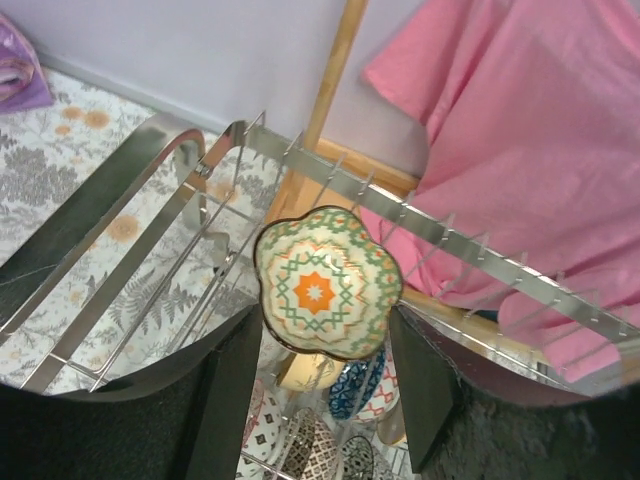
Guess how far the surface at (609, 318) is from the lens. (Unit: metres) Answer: 0.297 m
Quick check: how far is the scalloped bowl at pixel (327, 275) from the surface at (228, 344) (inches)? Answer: 4.9 in
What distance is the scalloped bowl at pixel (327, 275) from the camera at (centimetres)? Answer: 22.3 cm
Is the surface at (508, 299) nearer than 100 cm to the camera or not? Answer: yep
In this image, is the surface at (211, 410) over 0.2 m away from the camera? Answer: nope
